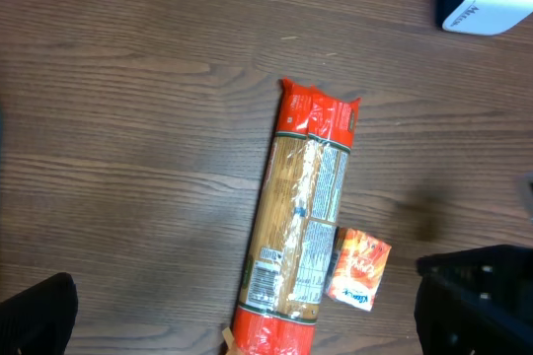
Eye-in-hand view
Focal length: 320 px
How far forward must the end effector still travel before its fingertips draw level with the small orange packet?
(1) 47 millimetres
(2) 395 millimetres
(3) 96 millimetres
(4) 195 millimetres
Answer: 4
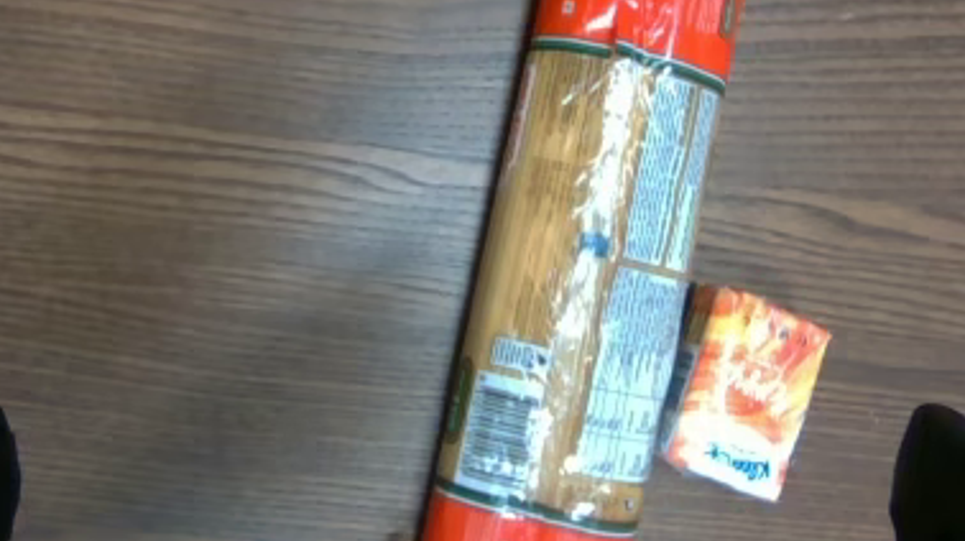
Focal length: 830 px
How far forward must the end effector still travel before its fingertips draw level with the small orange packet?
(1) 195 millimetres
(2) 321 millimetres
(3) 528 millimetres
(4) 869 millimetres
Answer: 1
